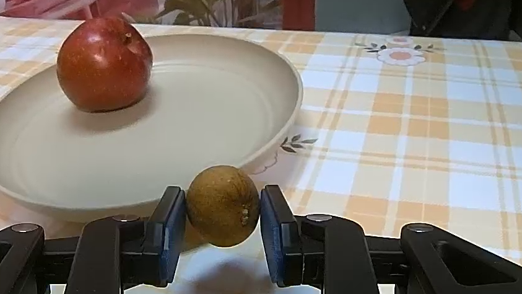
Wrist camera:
Operator: Turn the image a quarter turn anticlockwise: which of the small brown fruit at (221, 196) or the apple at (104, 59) is then nearer the left-hand edge?
Robot: the apple
Operator: After rotating the picture half a turn, is the apple on the left or right of the small brown fruit at (221, 196)?
Robot: right
Operator: Would moving the small brown fruit at (221, 196) leftward in the camera view bring it horizontally closer to the apple?
Robot: yes
Operator: If the two were slid sideways, each keeping its distance from the camera, until they overlapped in the picture, which of the apple or the small brown fruit at (221, 196) would be partly hidden?
Robot: the apple
